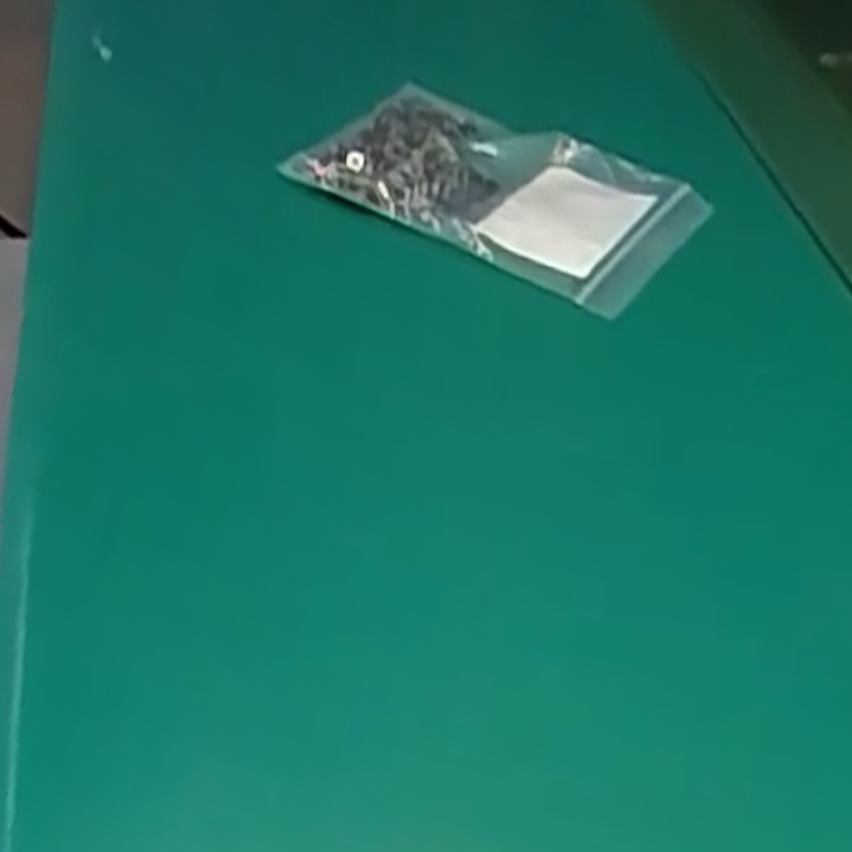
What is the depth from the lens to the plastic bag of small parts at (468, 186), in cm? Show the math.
Opposite edges: (280, 164), (710, 213)
Actual span parallel to the image plane ~ 17.6 cm
Span in the image = sqrt((710 - 280)**2 + (213 - 164)**2) = 433 px
Focal length ~ 1400 px
Distance = focal length * actual span / span in the image = 1400 * 17.6 / 433 = 56.9 cm
